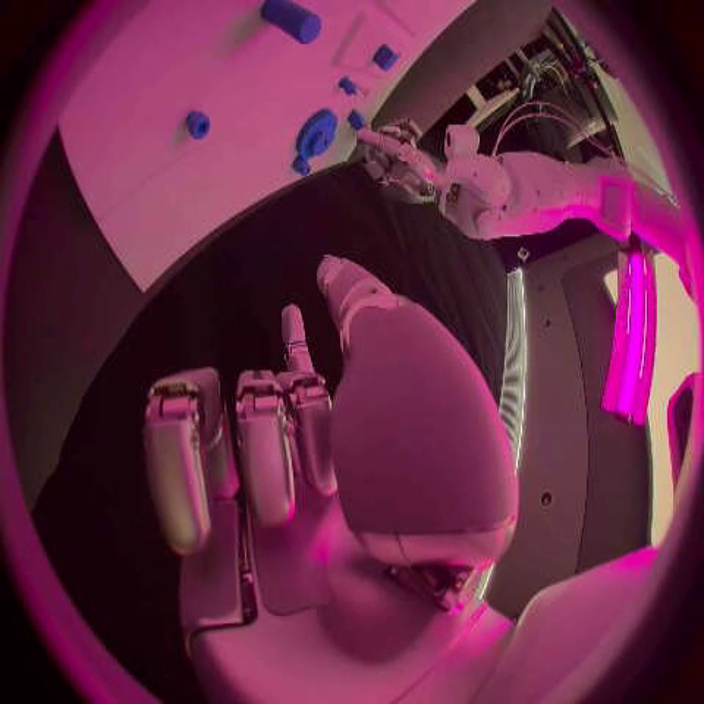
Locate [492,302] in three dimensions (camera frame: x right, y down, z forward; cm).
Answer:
(123.7, -33.6, 139.9)

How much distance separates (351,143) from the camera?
0.278m

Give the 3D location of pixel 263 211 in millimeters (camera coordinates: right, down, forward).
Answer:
(-126, -169, 255)

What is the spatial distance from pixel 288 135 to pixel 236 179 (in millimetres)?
70

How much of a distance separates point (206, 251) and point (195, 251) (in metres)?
0.017

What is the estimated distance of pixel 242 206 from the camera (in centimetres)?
20.6

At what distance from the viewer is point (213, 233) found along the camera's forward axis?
196 mm

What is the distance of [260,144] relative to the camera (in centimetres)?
14.7

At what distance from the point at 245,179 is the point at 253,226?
7.6cm

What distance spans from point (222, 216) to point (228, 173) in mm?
55

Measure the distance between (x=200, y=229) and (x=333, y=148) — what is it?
9.05 inches

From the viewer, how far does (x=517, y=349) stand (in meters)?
1.408

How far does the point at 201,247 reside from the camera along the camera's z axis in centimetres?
19.2

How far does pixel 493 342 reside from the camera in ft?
4.262

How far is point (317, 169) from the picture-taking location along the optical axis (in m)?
0.280

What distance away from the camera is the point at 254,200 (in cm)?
21.7

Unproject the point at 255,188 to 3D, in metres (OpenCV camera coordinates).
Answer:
(-0.114, -0.164, 0.201)

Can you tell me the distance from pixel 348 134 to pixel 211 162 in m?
0.233
